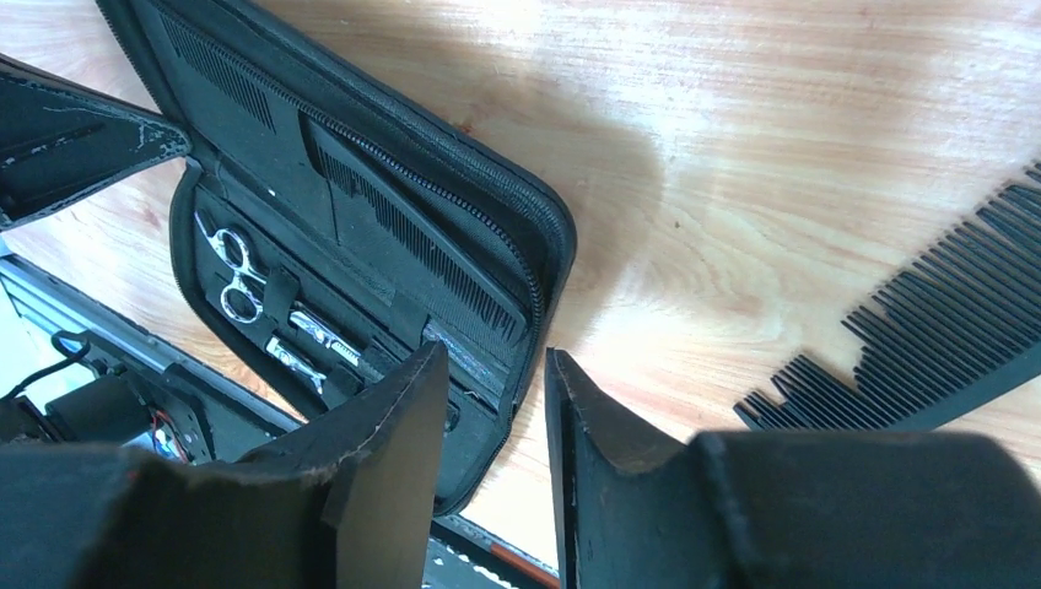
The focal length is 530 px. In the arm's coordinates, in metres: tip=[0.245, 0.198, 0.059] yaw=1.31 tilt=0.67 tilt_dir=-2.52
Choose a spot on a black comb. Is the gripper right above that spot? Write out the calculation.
Black comb: at (944, 325)
Where the gripper would land: (541, 314)
Error right in the image ≈ 0.103 m
Error up in the image ≈ 0.018 m (measured parallel to the ground, though from here the point appears below the landing spot)
Image right, in the arm's axes = (cos(yaw), sin(yaw)) = (cos(1.31), sin(1.31)) = (0.258, 0.966)
Image up, in the arm's axes = (-sin(yaw), cos(yaw)) = (-0.966, 0.258)
Move = error right · image right + error up · image up = 0.103 · (0.258, 0.966) + 0.018 · (-0.966, 0.258) = (0.009, 0.104) m
New position = tip + move = (0.245, 0.198) + (0.009, 0.104) = (0.254, 0.302) m
Distance to move = √(0.009² + 0.104²) = 0.104 m
Lined up (within 0.02 m)? 0.104 ≥ 0.02, so no
